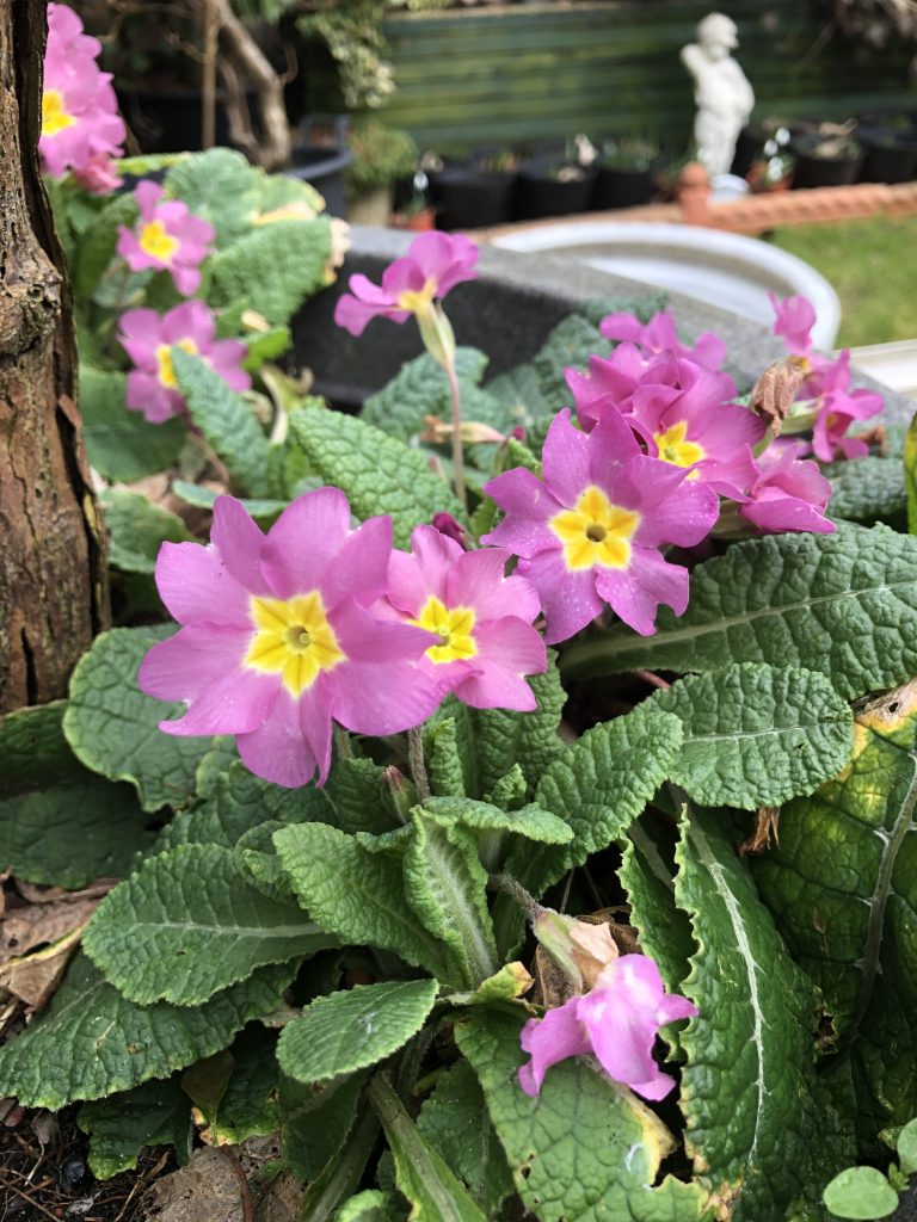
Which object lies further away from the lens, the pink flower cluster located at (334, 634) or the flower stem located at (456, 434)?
My answer is the flower stem.
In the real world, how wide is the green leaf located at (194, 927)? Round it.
It measures about 3 centimetres.
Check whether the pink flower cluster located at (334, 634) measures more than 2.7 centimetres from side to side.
yep
